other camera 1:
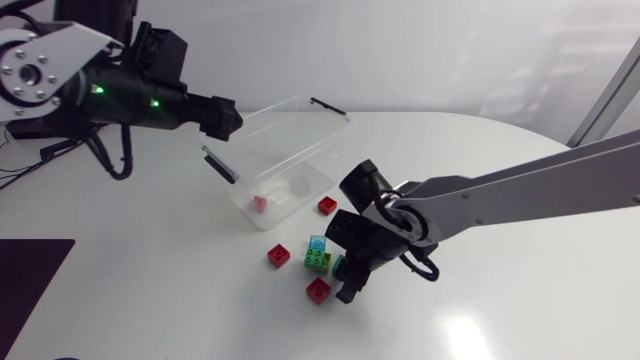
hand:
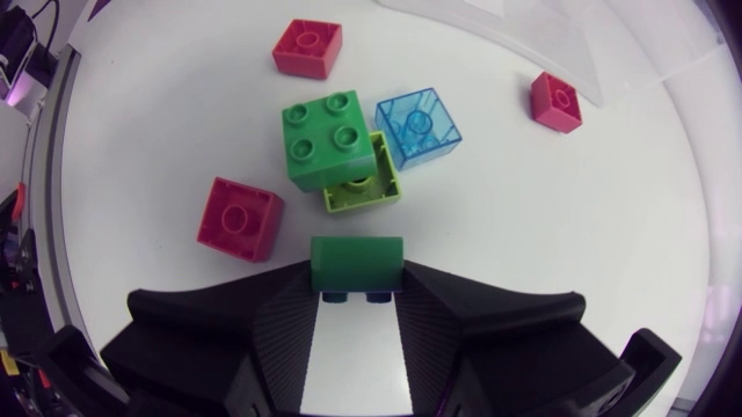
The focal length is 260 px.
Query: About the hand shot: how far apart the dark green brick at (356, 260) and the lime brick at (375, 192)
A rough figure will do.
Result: 0.03 meters
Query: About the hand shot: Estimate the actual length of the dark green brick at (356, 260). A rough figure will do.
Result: 0.03 meters
